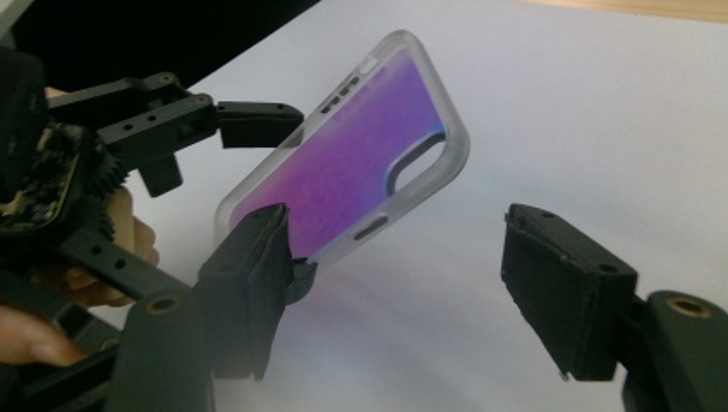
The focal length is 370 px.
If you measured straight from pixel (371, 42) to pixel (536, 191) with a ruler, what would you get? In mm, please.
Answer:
278 mm
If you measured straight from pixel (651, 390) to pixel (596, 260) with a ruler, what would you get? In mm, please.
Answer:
23 mm
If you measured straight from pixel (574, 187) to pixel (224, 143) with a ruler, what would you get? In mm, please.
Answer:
210 mm
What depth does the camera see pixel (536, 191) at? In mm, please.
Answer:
243 mm
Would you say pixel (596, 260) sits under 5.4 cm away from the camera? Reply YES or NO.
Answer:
NO
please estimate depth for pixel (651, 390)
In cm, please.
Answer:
6.2 cm
